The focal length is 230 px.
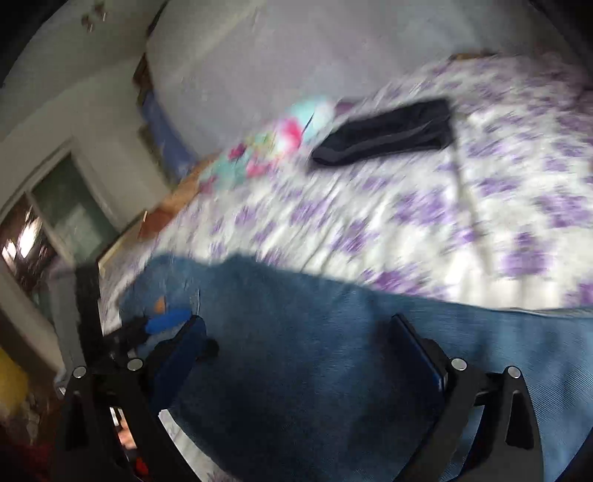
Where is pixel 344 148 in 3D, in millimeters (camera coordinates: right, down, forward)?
(85, -191, 382)

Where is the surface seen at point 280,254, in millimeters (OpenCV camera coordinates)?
(-22, 2, 274)

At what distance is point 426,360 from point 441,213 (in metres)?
0.165

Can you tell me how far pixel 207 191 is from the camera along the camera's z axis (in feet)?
2.636

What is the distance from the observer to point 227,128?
100.8 centimetres

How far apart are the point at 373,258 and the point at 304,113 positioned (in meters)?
0.651

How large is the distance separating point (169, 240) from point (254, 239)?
420 millimetres

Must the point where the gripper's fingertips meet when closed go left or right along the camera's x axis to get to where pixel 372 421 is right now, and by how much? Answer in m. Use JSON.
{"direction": "right", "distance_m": 0.034}

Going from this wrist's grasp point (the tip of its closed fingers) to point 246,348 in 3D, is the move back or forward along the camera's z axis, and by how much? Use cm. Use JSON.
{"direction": "forward", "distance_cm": 2.3}

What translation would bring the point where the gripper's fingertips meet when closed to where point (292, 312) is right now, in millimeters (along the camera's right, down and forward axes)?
(-5, 5, 26)

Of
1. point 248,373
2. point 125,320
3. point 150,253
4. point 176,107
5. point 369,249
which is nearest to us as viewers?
point 248,373

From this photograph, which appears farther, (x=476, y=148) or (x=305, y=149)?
(x=305, y=149)

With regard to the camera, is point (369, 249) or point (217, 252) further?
point (217, 252)

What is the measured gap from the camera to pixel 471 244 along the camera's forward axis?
14.5 cm

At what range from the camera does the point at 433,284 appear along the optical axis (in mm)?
140

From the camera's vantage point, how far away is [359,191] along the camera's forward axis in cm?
28.7

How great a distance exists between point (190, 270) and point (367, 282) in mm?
251

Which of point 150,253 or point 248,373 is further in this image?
point 150,253

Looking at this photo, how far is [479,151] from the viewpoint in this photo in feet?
0.714

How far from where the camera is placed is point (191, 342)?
9.3 centimetres

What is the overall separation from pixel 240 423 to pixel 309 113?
2.583 ft

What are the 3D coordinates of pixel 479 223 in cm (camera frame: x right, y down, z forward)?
(15.9, -2.6, 15.3)

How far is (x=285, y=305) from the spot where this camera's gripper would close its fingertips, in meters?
0.034

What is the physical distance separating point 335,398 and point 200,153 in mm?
1417

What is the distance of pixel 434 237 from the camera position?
170 millimetres

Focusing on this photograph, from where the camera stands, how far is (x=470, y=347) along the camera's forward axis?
83 millimetres

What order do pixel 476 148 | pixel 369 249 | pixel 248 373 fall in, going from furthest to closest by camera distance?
1. pixel 476 148
2. pixel 369 249
3. pixel 248 373
